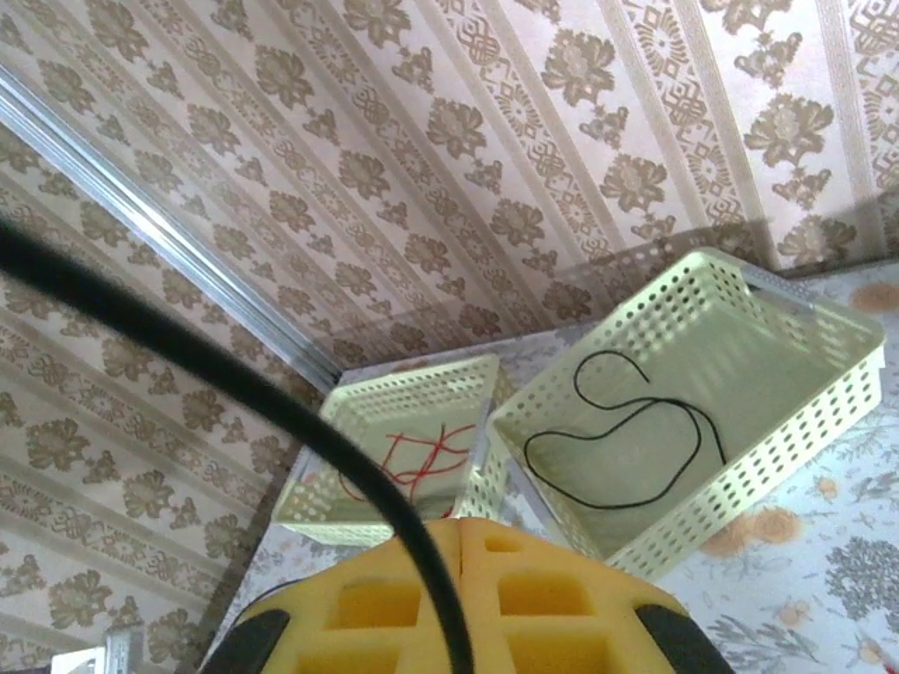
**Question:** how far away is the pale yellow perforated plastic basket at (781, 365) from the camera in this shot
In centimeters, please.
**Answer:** approximately 51.4 cm

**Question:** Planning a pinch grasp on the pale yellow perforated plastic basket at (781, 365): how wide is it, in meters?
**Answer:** approximately 0.294 m

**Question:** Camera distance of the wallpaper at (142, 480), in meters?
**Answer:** approximately 0.756 m

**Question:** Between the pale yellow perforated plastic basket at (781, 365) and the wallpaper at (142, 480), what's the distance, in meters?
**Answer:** approximately 0.800 m

